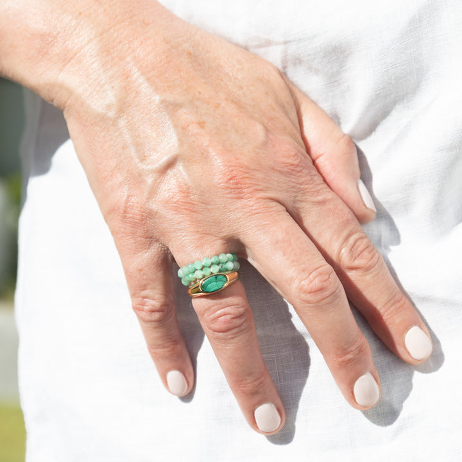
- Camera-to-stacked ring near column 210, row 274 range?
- About 25.1 cm
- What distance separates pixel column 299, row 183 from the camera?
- About 26.1 cm
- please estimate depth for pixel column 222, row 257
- About 25.4 cm
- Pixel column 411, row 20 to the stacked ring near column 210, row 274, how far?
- About 12.1 cm
